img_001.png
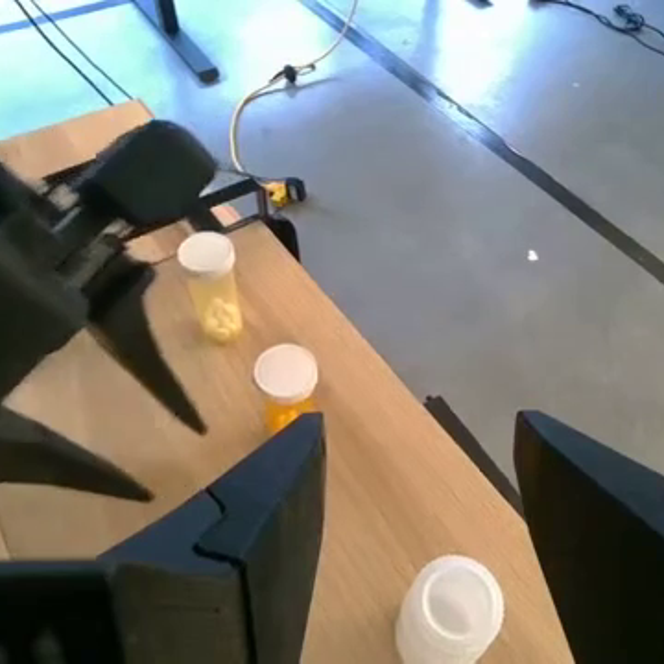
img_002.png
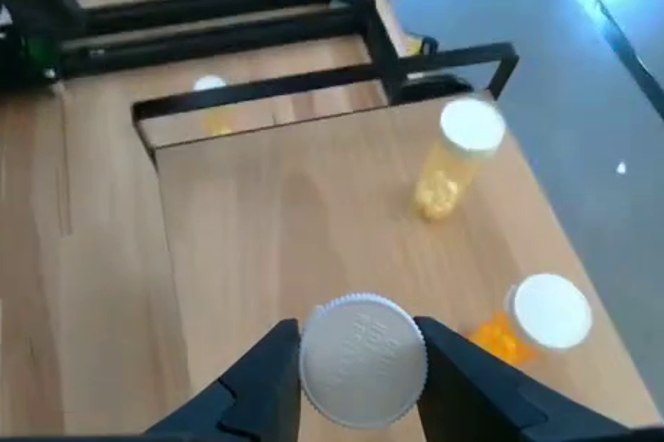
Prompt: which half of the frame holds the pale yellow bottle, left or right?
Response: Right

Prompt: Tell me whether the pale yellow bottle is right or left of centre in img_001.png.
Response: Left

